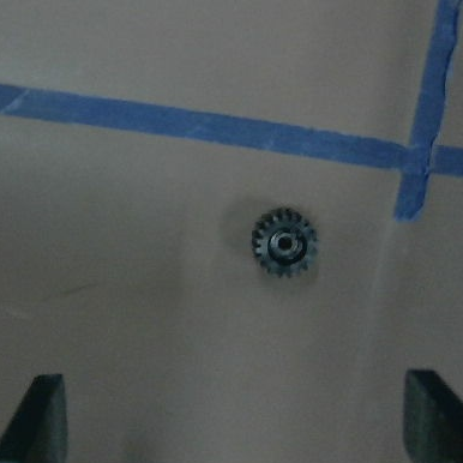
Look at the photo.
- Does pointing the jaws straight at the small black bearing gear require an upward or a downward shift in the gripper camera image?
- up
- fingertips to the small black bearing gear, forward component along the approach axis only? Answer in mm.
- approx. 38 millimeters
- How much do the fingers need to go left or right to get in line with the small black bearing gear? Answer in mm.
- right: 21 millimeters
